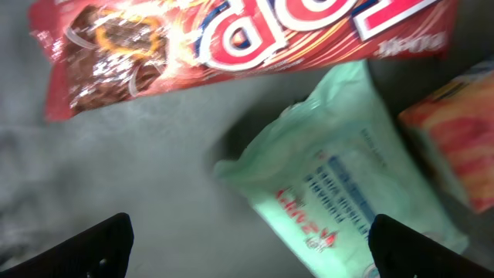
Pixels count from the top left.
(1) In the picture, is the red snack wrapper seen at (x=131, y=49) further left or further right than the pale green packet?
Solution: left
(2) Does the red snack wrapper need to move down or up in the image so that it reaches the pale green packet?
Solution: down
